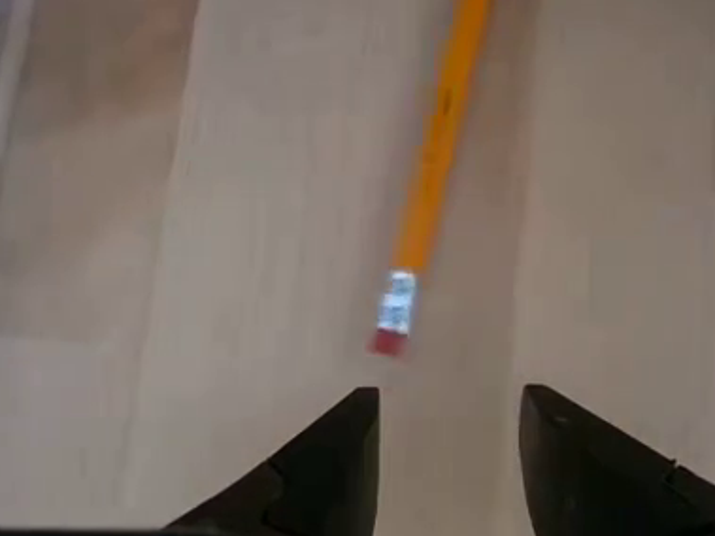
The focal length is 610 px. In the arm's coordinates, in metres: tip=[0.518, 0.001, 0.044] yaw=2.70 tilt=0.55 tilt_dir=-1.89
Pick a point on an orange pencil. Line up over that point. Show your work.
Orange pencil: at (423, 212)
Where the gripper would land: (452, 420)
Gap right in the image ≈ -0.007 m
Gap up in the image ≈ 0.052 m
Image right, in the arm's axes = (cos(yaw), sin(yaw)) = (cos(2.70), sin(2.70)) = (-0.904, 0.427)
Image up, in the arm's axes = (-sin(yaw), cos(yaw)) = (-0.427, -0.904)
Move = gap right × image right + gap up × image up = -0.007 × (-0.904, 0.427) + 0.052 × (-0.427, -0.904) = (-0.016, -0.050) m
Target = tip + move = (0.518, 0.001) + (-0.016, -0.050) = (0.502, -0.049) m
Distance to move = √((-0.016)² + (-0.050)²) = 0.052 m
Lined up before moving (within 0.02 m)? 0.052 ≥ 0.02, so no
